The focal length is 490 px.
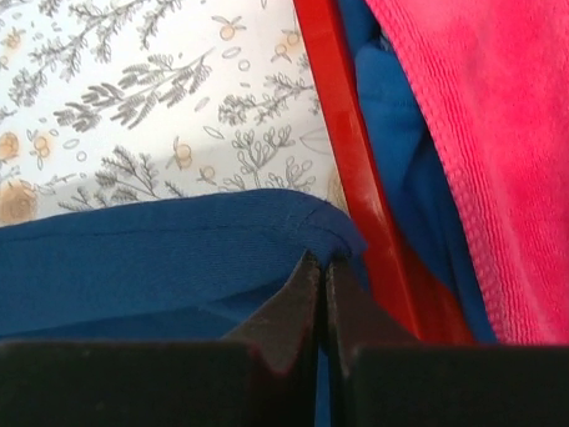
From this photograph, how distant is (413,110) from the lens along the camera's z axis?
15.8 cm

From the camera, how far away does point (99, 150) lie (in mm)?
306

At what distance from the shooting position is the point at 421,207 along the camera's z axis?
0.18 metres

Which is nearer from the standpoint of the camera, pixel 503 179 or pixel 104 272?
pixel 503 179

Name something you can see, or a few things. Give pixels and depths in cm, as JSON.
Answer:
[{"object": "navy shirt", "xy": [117, 267], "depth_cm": 19.7}, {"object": "red bin", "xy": [328, 104], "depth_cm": 18.3}]

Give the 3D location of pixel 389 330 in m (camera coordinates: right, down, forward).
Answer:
(0.019, 0.020, 0.085)

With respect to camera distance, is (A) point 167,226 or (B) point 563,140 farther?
(A) point 167,226

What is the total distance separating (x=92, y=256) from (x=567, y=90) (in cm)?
18.5

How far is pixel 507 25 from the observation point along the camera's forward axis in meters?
0.16

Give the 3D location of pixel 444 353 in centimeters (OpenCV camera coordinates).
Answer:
(1.1, 1.0, 3.3)

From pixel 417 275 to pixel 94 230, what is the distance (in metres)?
0.13

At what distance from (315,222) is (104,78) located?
0.708ft

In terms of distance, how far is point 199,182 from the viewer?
28.4 cm

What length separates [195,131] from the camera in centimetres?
28.6

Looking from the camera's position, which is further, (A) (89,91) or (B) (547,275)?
(A) (89,91)

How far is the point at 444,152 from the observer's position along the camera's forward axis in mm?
150

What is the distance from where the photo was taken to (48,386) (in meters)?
0.03

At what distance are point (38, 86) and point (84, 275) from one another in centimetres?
17.6
